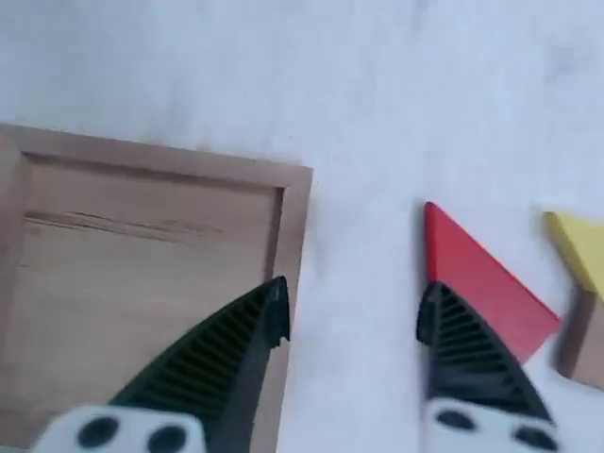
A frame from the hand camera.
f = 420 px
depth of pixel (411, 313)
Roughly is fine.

17 centimeters, roughly.

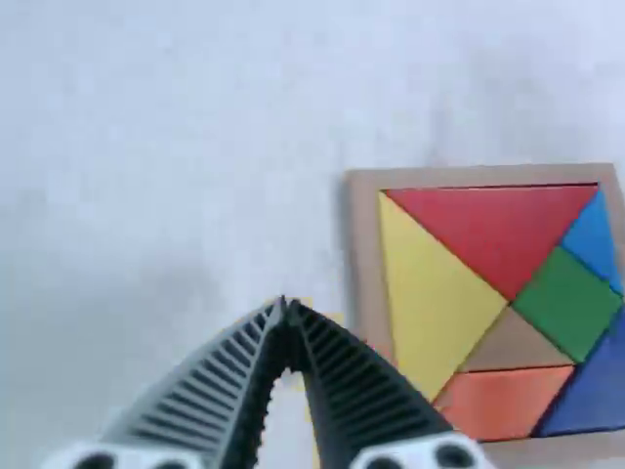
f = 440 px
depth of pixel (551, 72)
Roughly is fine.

20 centimeters, roughly.

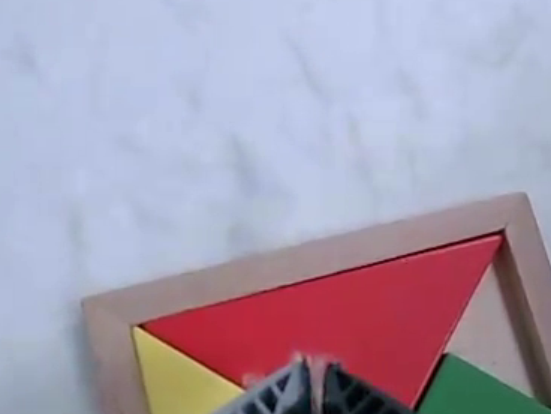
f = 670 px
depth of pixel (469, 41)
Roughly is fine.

20 centimeters, roughly.

